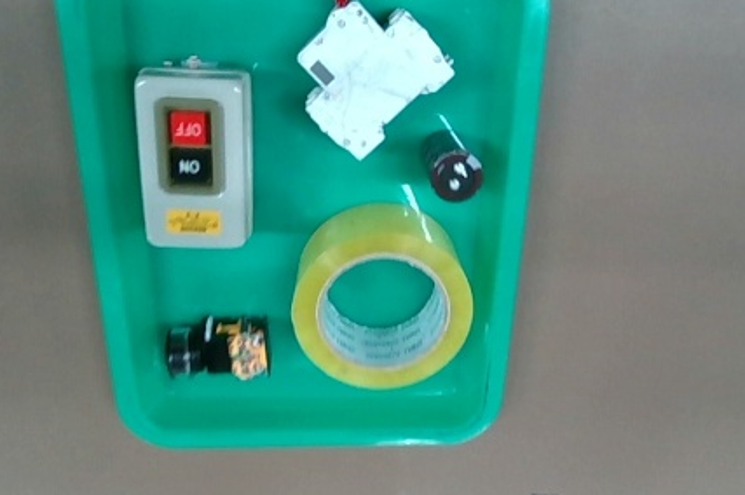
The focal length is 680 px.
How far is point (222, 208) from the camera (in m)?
0.379
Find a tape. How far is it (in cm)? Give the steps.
Position in the image: (363, 356)
Opposite edges: (382, 204), (382, 387)
Size in the image = 387 − 204 = 183 px
Real size ≈ 11.7 cm
Distance from the camera = focal length × real size ÷ size in the image = 680 × 11.7 ÷ 183 = 43.5 cm
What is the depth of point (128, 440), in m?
0.500
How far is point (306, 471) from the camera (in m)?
0.522
